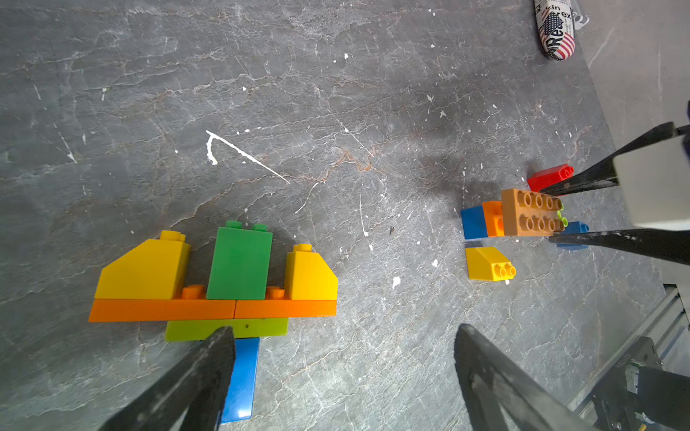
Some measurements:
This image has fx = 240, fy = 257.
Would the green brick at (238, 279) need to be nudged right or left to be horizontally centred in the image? right
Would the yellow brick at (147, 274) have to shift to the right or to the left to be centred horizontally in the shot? right
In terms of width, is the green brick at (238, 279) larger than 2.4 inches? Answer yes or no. No.
